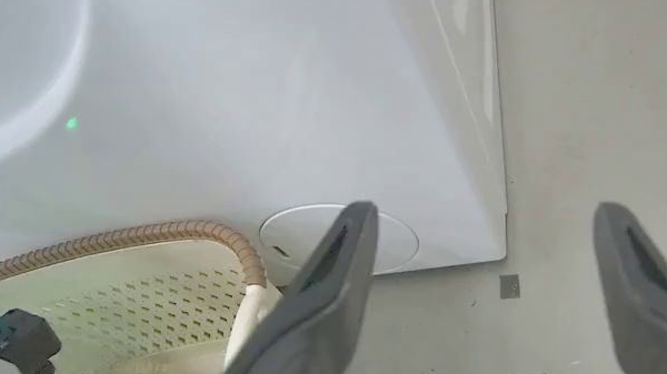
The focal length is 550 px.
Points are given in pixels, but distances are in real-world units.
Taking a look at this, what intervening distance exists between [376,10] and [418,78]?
0.04m

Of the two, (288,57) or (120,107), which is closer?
(288,57)

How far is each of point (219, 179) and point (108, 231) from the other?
0.12m

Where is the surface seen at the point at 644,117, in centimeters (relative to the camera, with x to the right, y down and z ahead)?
(28.4, -6.6, 45.8)

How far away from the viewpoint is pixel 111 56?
282mm

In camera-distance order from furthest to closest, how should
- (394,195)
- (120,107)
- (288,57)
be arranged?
(394,195) → (120,107) → (288,57)

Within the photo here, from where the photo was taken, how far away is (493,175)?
0.40 m

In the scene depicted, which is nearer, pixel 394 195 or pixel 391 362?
pixel 394 195

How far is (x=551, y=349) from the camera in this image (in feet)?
1.28

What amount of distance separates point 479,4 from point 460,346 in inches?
12.58

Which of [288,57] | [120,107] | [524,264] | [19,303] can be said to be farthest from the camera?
[19,303]

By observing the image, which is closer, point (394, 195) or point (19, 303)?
point (394, 195)

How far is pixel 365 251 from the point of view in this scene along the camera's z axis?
99 mm

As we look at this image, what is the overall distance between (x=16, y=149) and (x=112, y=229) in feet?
0.30

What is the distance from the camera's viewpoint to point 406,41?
245mm

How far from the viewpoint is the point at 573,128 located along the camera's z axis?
486 millimetres

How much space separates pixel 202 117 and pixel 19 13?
9.3 cm

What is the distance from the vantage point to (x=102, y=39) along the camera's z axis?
0.27 meters

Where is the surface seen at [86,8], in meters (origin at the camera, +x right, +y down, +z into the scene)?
(-0.103, -0.077, 0.262)

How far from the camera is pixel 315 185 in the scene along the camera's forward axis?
351mm

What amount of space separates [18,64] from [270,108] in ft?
0.44

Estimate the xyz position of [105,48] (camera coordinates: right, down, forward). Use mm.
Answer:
(-102, -64, 279)

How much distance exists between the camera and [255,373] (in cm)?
7.5
